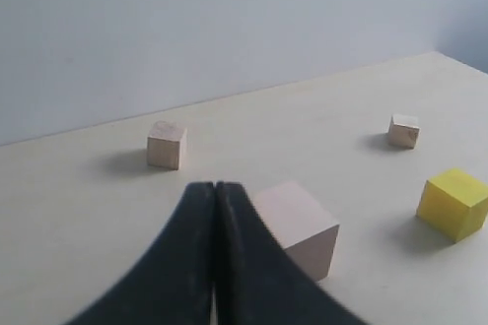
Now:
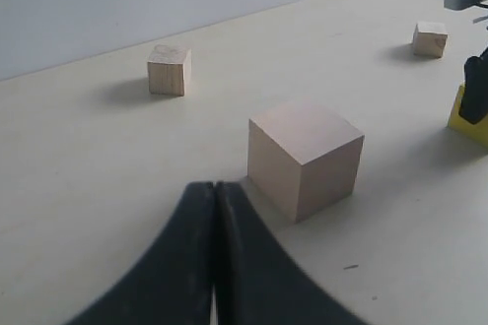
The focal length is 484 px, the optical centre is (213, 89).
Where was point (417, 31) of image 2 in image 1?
[392, 123]
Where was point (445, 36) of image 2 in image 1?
[417, 130]
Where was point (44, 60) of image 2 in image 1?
[51, 127]
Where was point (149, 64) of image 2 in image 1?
[149, 139]
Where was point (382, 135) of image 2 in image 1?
[357, 221]
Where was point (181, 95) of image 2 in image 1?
[176, 168]
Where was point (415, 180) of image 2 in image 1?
[385, 267]
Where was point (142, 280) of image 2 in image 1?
on the gripper
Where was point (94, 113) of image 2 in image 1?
[94, 182]
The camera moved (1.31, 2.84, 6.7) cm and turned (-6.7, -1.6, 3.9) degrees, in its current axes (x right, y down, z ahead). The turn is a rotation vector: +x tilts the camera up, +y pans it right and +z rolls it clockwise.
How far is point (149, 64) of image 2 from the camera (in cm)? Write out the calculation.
Same point in image 1: (149, 139)
Lens distortion: small
Without the rotation = (149, 139) rotated by (6.7, 1.6, -3.9) degrees = (165, 86)
Shift in y = 86 − 64 = 22 px
Pixels from centre = 86 − 89 = -3 px
Depth = (focal length × move down − pixels from centre × move ahead) / shift = (484 × 2.84 − (-3) × 6.7) / 22 = (1374.56 − (-20.1)) / 22 = 1394.66 / 22 = 63.4 cm
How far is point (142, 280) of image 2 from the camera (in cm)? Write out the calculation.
Same point in image 1: it moves with the camera, so can't triangulate
Depth ≈ 7.5 cm
